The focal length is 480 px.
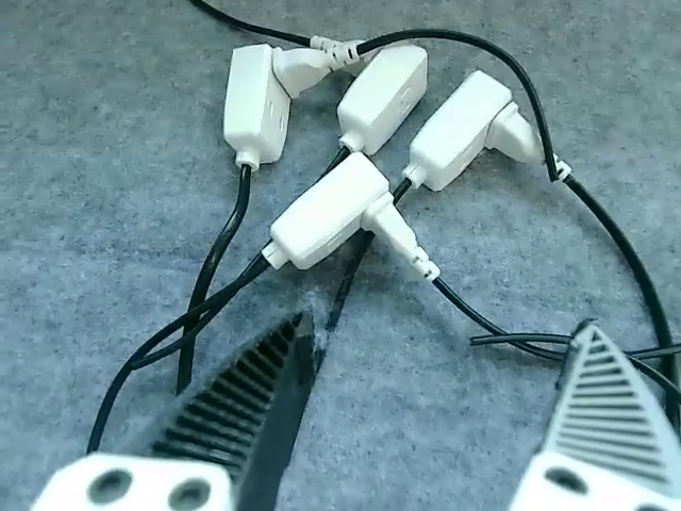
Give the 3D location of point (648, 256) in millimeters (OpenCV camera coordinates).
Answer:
(135, 0, 211)

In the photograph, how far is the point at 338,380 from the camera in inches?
7.88

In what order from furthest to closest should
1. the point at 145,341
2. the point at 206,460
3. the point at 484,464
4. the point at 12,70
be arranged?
the point at 12,70 → the point at 145,341 → the point at 484,464 → the point at 206,460

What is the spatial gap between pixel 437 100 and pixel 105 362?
0.200 meters

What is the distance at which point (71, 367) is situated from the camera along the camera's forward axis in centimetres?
20.9

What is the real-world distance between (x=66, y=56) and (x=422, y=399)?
26.4 cm

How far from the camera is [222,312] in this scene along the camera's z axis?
0.701 feet

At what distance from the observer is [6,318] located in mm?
218

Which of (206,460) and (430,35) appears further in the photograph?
(430,35)

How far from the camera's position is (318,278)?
0.216 m

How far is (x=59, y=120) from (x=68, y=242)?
7.2cm

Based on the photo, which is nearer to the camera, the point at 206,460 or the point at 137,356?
the point at 206,460

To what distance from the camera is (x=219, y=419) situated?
0.090 metres

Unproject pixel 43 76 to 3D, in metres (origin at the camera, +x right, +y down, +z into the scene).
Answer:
(-0.165, -0.099, 0.266)

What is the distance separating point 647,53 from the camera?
0.818 ft

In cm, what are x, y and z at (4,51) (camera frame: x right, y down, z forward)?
(-19.3, -11.7, 27.5)

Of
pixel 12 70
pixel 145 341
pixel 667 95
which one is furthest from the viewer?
pixel 12 70

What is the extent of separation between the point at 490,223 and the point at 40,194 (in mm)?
219

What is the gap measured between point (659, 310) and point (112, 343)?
0.764 ft

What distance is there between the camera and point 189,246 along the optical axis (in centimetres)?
22.5

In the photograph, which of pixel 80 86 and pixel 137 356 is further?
pixel 80 86

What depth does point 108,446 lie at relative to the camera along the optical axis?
197 mm

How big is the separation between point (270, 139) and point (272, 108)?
0.016 m
